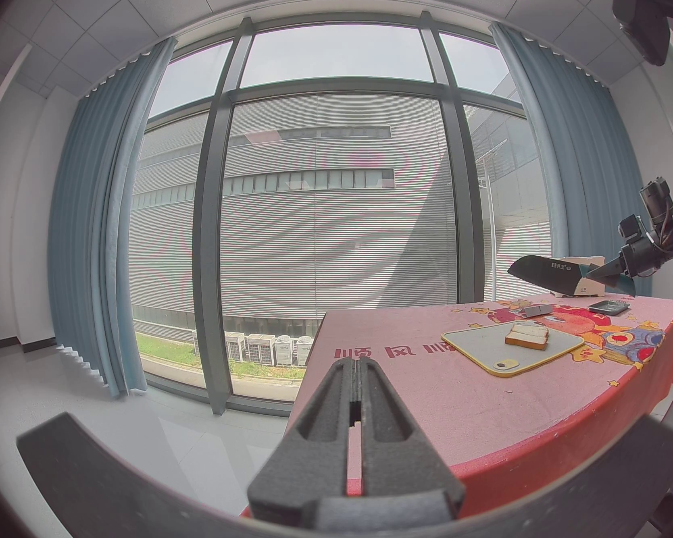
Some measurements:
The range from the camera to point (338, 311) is 682 mm.
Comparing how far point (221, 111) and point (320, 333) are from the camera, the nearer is point (320, 333).
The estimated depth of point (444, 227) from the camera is 1089 mm.
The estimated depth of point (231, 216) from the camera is 1151 mm.
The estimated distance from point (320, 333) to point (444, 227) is 968 mm.
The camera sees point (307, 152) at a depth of 1097 mm.
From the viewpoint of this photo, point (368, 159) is 1083 mm away.
